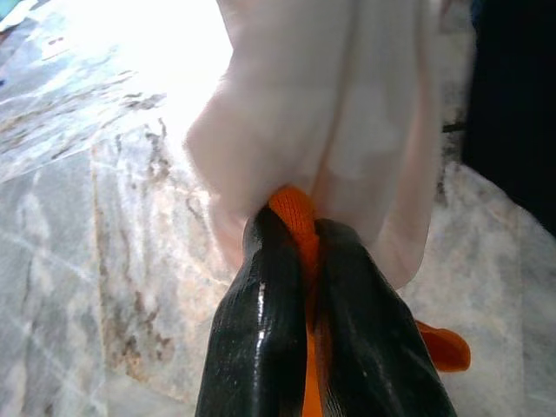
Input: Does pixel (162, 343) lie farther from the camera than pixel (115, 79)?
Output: No.
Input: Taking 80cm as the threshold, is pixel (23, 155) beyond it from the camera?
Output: Yes.
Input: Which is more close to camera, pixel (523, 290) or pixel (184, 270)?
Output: Pixel (523, 290) is closer to the camera.
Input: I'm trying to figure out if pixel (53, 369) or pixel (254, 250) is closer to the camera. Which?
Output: Going with pixel (254, 250).
